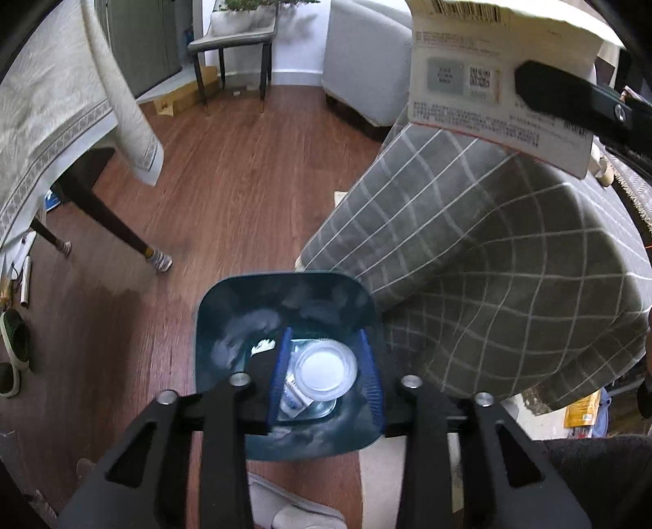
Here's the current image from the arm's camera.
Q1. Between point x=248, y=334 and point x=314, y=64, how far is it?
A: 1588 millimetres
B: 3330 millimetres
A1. A

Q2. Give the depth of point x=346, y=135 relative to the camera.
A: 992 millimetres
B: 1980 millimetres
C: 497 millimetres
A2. A

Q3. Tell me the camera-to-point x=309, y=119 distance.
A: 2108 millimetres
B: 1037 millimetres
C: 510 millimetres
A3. B

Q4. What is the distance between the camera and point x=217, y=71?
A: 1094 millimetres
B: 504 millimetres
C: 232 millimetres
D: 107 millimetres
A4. A

